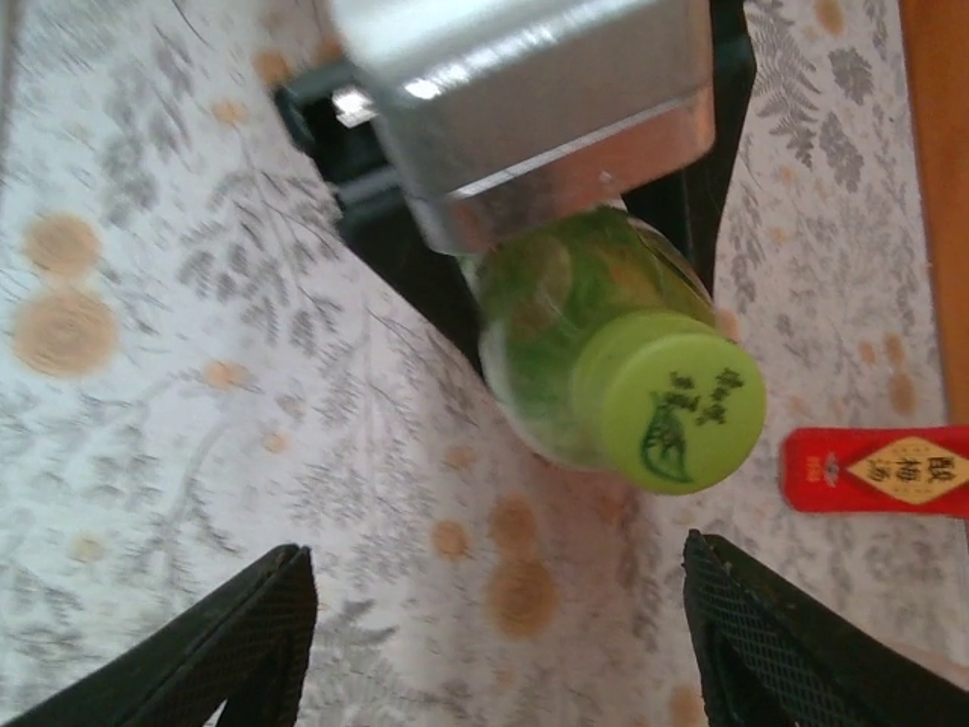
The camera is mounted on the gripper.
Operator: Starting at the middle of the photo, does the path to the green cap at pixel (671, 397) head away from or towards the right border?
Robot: Towards
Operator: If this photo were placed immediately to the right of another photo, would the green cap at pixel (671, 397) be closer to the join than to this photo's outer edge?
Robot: No
